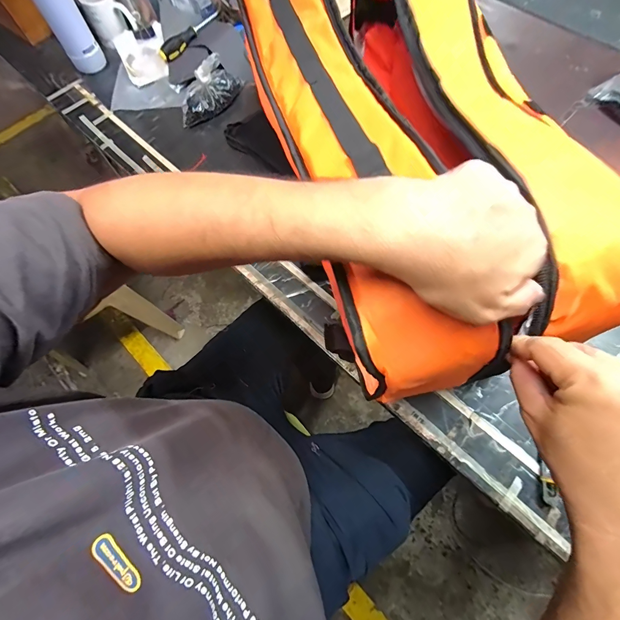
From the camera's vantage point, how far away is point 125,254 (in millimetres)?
245

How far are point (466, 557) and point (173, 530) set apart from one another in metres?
1.220

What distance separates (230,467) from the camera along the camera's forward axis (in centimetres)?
31.3

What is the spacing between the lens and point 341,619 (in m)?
0.971

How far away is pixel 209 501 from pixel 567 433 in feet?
0.879

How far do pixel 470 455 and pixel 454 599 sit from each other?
0.916m

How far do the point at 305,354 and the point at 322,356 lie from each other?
26.2 cm

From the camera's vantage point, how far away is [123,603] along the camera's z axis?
0.573ft

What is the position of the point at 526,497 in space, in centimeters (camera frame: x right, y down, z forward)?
(29.9, 25.9, 44.5)

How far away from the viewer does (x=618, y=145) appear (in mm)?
665

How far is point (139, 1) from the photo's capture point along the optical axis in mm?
757

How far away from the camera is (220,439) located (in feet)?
1.081

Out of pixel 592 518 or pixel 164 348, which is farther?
pixel 164 348

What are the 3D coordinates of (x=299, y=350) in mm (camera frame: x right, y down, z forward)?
(-25, 96, 762)

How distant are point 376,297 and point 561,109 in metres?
0.816

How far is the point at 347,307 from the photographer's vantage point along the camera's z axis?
0.247 meters

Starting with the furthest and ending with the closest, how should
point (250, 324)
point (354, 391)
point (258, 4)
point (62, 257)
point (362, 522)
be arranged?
point (354, 391), point (250, 324), point (362, 522), point (258, 4), point (62, 257)

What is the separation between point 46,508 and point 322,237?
204 millimetres

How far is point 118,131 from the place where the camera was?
791 millimetres

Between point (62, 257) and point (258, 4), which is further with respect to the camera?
point (258, 4)

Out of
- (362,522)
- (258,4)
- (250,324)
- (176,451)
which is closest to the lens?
(176,451)

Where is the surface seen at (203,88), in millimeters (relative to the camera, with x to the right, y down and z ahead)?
(-235, -491, 713)

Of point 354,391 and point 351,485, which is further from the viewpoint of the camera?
point 354,391
